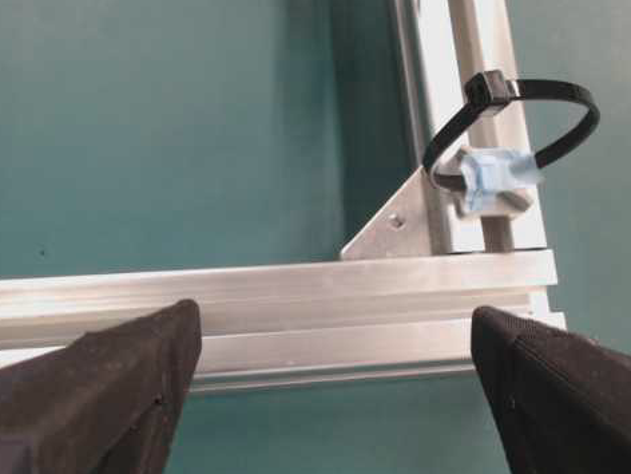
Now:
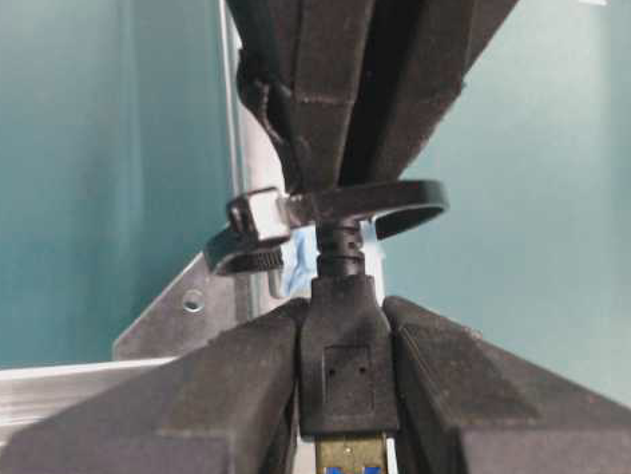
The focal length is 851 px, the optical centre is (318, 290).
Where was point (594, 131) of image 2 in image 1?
out of view
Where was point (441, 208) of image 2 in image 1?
[594, 116]
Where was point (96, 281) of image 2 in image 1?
[311, 225]
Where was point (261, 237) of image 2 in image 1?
[493, 98]
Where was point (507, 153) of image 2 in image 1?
[623, 130]
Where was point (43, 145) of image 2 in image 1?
[268, 126]
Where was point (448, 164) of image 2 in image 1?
hidden
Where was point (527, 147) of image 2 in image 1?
out of view
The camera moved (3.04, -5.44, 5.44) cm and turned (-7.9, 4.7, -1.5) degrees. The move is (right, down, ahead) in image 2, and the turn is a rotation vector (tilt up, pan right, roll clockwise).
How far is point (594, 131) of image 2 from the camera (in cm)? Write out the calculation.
Match in image 1: out of view, so can't triangulate
Estimated depth ≈ 24.0 cm
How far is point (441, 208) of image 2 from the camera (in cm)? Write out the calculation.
Match in image 1: (594, 116)
Lens distortion: small
Without the rotation = (594, 116) rotated by (7.9, -4.7, 1.5) degrees = (533, 2)
Shift in y = 2 - 208 = -206 px
Pixels from centre = 2 - 290 = -288 px
Depth = (focal length × move down - pixels from centre × move ahead) / shift = (851 × (-5.44) - (-288) × 5.44) / (-206) = (-4629.44 - (-1566.72)) / (-206) = -3062.72 / (-206) = 14.9 cm
